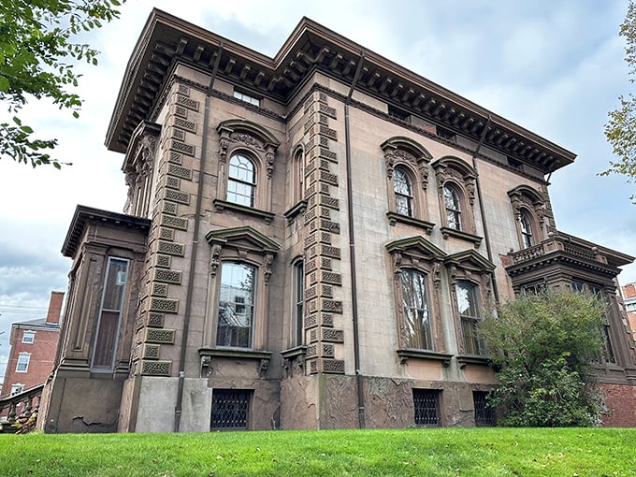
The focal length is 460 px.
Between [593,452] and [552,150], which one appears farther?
[552,150]

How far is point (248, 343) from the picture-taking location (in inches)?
557

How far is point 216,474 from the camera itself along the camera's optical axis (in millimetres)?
6266

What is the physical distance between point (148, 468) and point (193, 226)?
28.6ft

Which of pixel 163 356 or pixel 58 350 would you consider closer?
pixel 163 356

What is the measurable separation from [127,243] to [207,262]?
2.85 metres

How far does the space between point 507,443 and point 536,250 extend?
10.8 m

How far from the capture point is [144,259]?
14.9 metres

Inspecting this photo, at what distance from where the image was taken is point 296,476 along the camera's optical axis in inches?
259

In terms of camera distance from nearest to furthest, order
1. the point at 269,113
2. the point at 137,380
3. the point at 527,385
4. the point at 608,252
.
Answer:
the point at 137,380 < the point at 527,385 < the point at 269,113 < the point at 608,252

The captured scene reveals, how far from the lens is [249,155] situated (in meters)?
16.6

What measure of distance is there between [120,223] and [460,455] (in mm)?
11824

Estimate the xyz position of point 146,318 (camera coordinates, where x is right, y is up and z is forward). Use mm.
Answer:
(-4748, -2212, 12641)

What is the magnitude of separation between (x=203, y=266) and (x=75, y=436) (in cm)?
578

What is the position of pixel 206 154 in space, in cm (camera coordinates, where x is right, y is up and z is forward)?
(-376, 282, 1537)

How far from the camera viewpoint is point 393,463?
7.37 meters

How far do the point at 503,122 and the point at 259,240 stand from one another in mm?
13279

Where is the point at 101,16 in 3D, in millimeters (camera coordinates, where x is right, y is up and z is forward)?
(-3349, 3436, 7066)

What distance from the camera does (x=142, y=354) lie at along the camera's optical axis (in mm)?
12266

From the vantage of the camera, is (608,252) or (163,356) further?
(608,252)

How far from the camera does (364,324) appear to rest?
13836 millimetres

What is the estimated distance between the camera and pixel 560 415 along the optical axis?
13.6m

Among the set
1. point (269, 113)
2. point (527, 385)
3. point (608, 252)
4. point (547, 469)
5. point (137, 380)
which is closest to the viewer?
point (547, 469)
